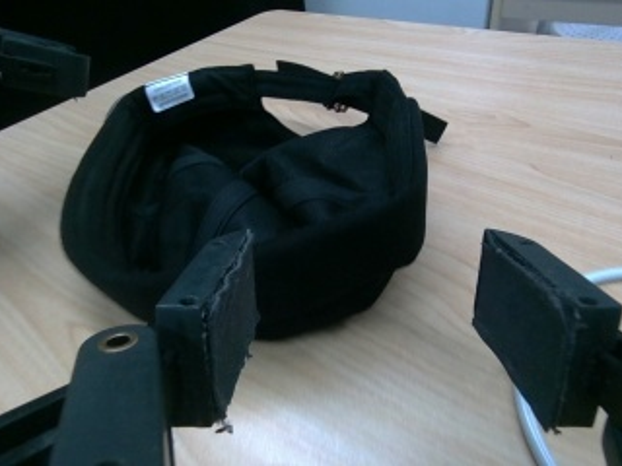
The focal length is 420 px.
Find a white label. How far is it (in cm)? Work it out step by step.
Pixel: (170, 92)
Endpoints: (148, 99), (189, 85)
Apparent size = √((189 - 148)² + (99 - 85)²) = 43 px
Physical size ≈ 2.8 cm
Depth = focal length × physical size / apparent size = 420 × 2.8 / 43 = 27.3 cm
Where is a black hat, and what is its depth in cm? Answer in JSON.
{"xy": [199, 171], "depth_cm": 22.4}
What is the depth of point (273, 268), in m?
0.154
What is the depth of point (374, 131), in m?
0.240
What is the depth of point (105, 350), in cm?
6.4
